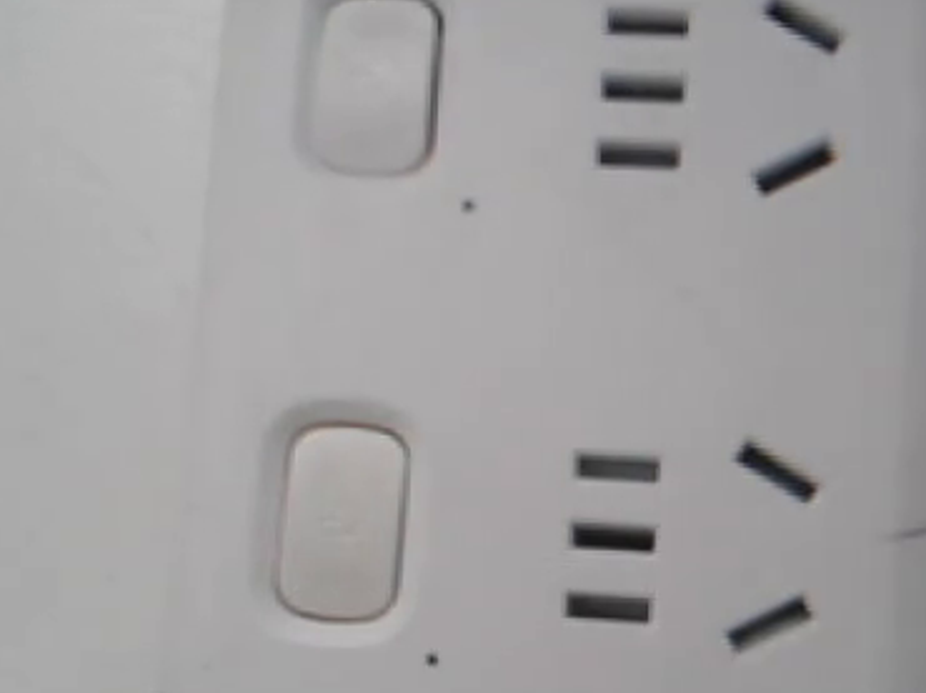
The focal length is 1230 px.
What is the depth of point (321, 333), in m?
0.115
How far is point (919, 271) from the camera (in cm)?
11.2
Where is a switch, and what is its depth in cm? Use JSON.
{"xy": [371, 106], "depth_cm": 11.7}
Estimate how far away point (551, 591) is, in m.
0.110
